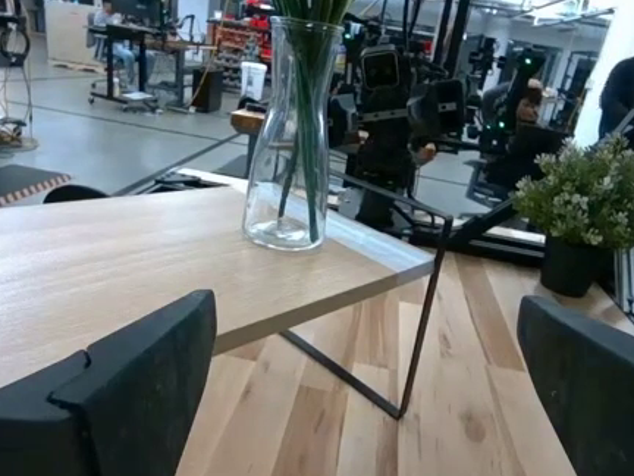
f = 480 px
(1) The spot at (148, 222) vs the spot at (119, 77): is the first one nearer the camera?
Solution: yes
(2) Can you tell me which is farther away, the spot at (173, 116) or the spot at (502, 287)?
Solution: the spot at (173, 116)
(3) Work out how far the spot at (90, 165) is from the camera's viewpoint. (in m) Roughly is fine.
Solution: 3.5 m
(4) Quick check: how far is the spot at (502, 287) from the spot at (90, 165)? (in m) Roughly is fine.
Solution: 3.5 m
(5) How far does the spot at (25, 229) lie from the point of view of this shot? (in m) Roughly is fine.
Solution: 0.3 m
